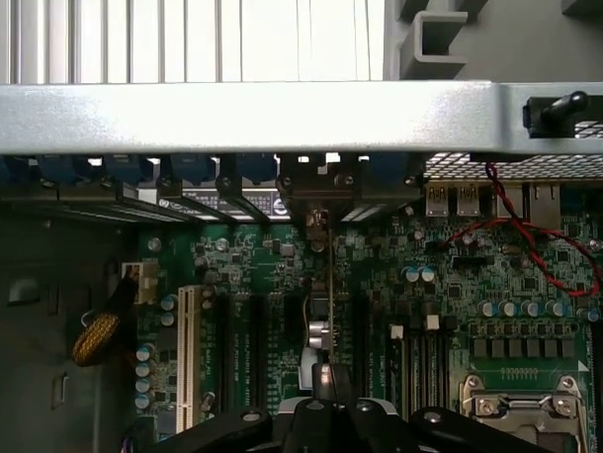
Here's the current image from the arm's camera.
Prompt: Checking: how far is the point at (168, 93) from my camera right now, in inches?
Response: It's 3.5 inches away.

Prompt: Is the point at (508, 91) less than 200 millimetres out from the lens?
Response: Yep

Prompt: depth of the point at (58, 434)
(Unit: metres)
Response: 0.175 metres.

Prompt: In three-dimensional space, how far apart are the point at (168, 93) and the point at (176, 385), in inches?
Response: Looks like 7.7 inches.

